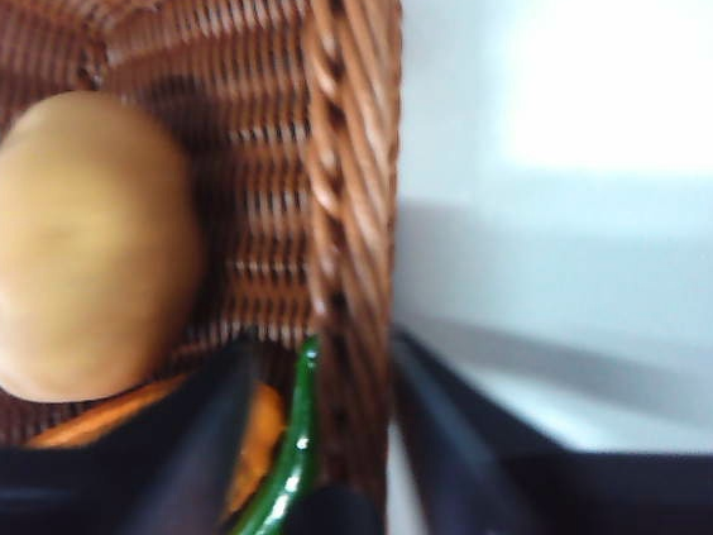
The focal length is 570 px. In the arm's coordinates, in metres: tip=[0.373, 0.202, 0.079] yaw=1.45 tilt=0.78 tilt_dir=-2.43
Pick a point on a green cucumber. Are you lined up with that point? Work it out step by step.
Green cucumber: pixel (290, 461)
Spot straight below the gripper: (328, 366)
Error right in the picture ≈ 0.009 m (as if seen from straight overhead; perspective puts the point's pixel left of the landing spot)
Error up in the picture ≈ -0.013 m
Picture right, in the arm's axes = (cos(yaw), sin(yaw)) = (cos(1.45), sin(1.45)) = (0.121, 0.993)
Picture up, in the arm's axes = (-sin(yaw), cos(yaw)) = (-0.993, 0.121)
Move = error right × picture right + error up × picture up = 0.009 × (0.121, 0.993) + (-0.013) × (-0.993, 0.121) = (0.014, 0.007) m
Goal = tip + move = (0.373, 0.202) + (0.014, 0.007) = (0.387, 0.209) m
Length of the move = √(0.014² + 0.007²) = 0.016 m
Lined up (within 0.02 m)? 0.016 < 0.02, so yes
